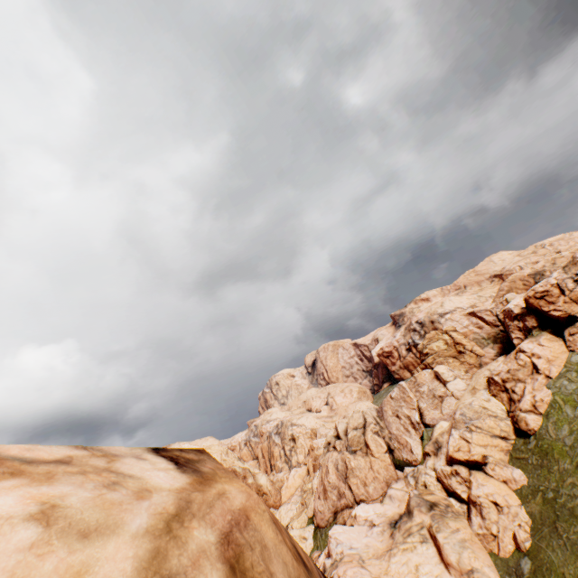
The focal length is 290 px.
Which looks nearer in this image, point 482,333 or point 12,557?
point 12,557

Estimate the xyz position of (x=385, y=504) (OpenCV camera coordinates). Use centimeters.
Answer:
(960, 2150, 2884)

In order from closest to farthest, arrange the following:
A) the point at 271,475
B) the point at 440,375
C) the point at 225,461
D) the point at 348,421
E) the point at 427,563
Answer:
the point at 427,563
the point at 440,375
the point at 348,421
the point at 225,461
the point at 271,475

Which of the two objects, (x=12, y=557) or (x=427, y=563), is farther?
(x=427, y=563)

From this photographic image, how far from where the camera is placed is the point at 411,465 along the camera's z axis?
31.9 meters

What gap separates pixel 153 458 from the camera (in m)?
1.74

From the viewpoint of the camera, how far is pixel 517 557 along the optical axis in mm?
19172

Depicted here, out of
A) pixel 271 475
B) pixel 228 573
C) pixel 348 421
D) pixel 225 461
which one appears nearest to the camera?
pixel 228 573

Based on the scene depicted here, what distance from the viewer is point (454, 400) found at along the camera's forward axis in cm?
3338

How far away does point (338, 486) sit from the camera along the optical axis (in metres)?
33.8

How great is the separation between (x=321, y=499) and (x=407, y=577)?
626 inches

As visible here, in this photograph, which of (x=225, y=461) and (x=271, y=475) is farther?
(x=271, y=475)

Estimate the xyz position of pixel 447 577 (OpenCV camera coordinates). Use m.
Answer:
(10.96, 19.95, 19.98)

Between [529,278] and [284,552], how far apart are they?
43887mm

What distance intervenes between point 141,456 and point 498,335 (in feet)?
142

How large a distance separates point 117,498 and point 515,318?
3942 cm

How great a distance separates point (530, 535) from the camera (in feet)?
63.5

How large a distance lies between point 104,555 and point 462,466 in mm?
33429

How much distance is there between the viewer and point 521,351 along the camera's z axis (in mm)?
28938

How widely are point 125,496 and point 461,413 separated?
34.2 metres

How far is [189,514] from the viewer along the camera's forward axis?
1.22 metres

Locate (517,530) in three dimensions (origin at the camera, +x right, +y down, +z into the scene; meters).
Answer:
(15.73, 16.67, 19.94)

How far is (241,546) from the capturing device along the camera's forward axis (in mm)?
1205
